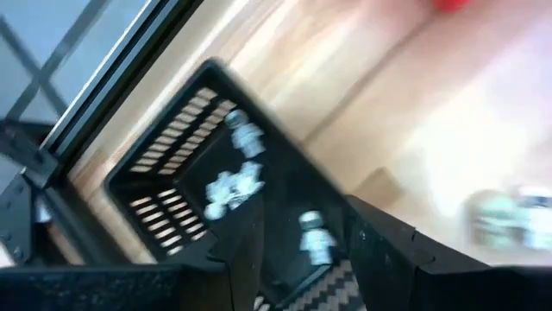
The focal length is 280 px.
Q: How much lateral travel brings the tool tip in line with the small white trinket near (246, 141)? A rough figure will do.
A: Just about 34 mm left.
